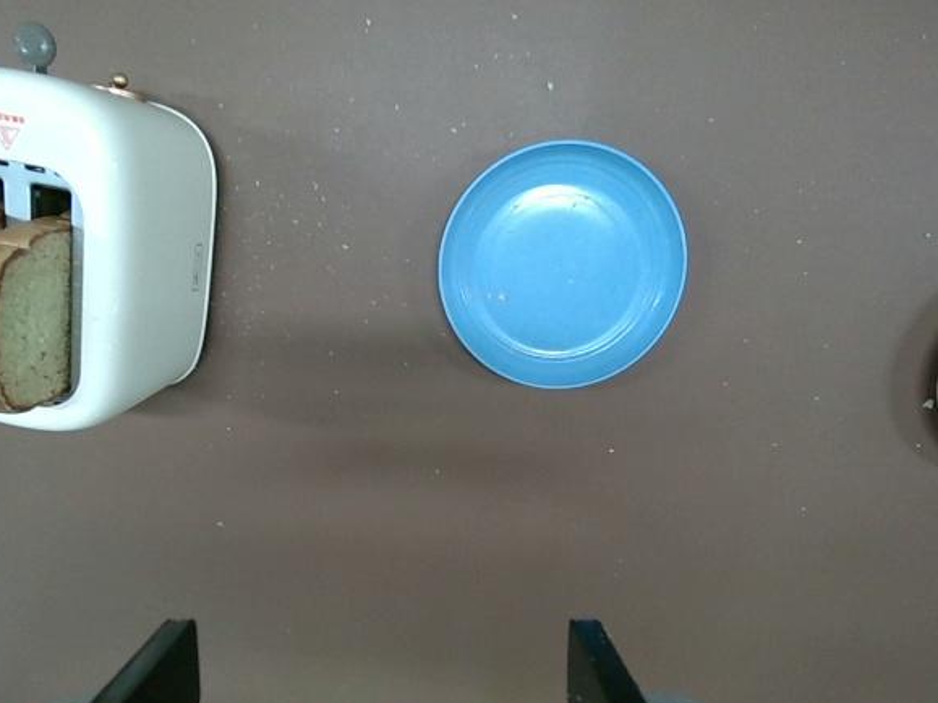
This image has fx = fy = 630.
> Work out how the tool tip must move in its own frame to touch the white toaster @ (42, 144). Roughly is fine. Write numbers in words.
twenty-one centimetres left, nineteen centimetres up, twenty-one centimetres forward
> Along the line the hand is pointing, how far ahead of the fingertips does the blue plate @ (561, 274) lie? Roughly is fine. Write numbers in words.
thirty-seven centimetres
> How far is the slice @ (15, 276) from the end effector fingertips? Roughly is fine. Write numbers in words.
thirty centimetres
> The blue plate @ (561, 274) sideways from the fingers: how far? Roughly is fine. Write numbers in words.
twelve centimetres right
